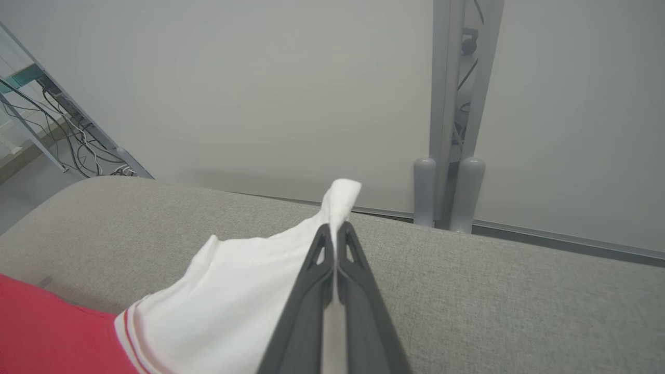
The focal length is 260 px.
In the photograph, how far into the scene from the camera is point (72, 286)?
0.28 meters

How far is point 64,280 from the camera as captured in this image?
29.5 cm

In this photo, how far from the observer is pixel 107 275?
0.27m
